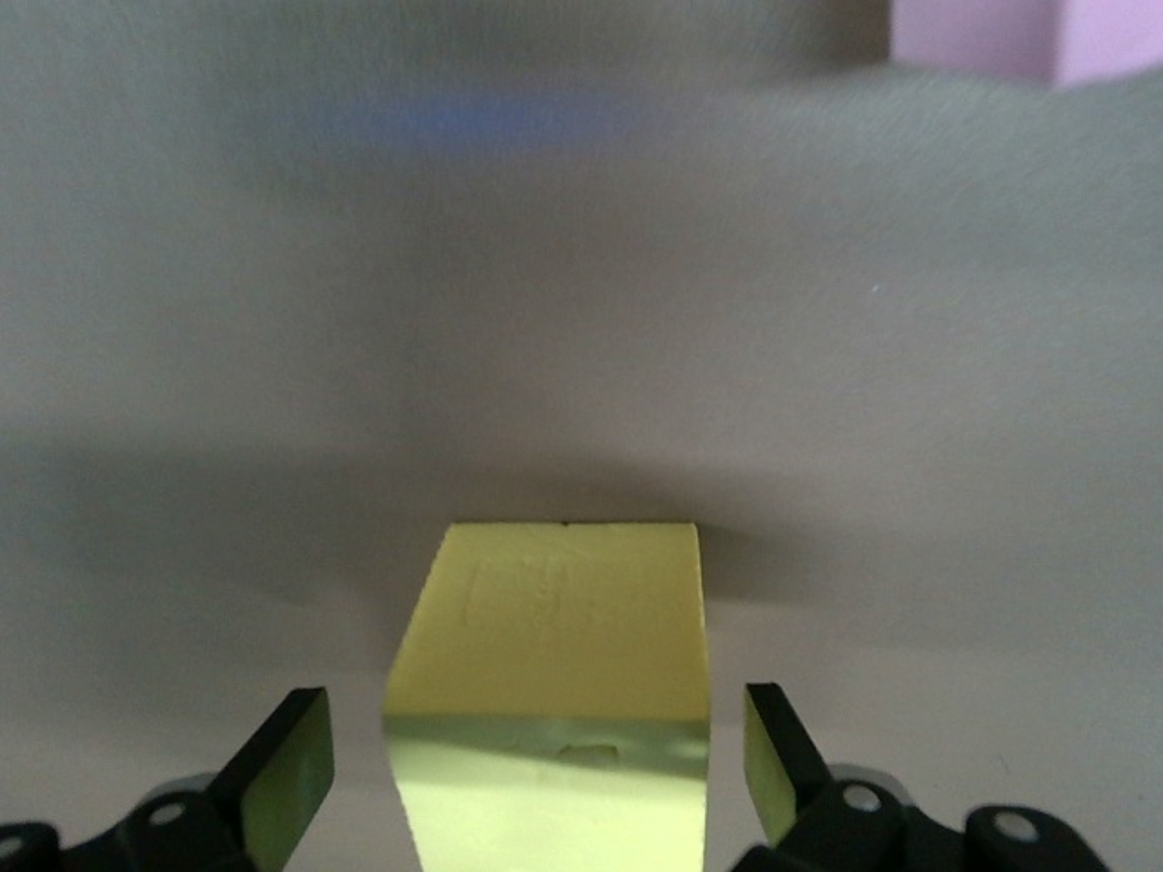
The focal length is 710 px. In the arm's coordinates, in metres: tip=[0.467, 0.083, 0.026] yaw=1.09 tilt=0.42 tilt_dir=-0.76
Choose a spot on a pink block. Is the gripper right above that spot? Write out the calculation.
Pink block: at (1025, 37)
Where the gripper would land: (539, 694)
Error right in the picture ≈ 0.061 m
Error up in the picture ≈ 0.133 m
Picture right, in the arm's axes = (cos(yaw), sin(yaw)) = (cos(1.09), sin(1.09)) = (0.462, 0.887)
Picture up, in the arm's axes = (-sin(yaw), cos(yaw)) = (-0.887, 0.462)
Move = error right * picture right + error up * picture up = 0.061 * (0.462, 0.887) + 0.133 * (-0.887, 0.462) = (-0.090, 0.116) m
Target = tip + move = (0.467, 0.083) + (-0.090, 0.116) = (0.377, 0.199) m
Length of the move = sqrt((-0.090)^2 + 0.116^2) = 0.147 m
Lined up (within 0.02 m)? 0.147 >= 0.02, so no
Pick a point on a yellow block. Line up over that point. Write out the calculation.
Yellow block: at (555, 636)
Where the gripper would land: (539, 694)
Error right in the picture ≈ 0.006 m
Error up in the picture ≈ 0.034 m
Picture right, in the arm's axes = (cos(yaw), sin(yaw)) = (cos(1.09), sin(1.09)) = (0.462, 0.887)
Picture up, in the arm's axes = (-sin(yaw), cos(yaw)) = (-0.887, 0.462)
Move = error right * picture right + error up * picture up = 0.006 * (0.462, 0.887) + 0.034 * (-0.887, 0.462) = (-0.027, 0.021) m
Target = tip + move = (0.467, 0.083) + (-0.027, 0.021) = (0.440, 0.104) m
Length of the move = sqrt((-0.027)^2 + 0.021^2) = 0.034 m
Lined up already (within 0.02 m)? 0.034 >= 0.02, so no
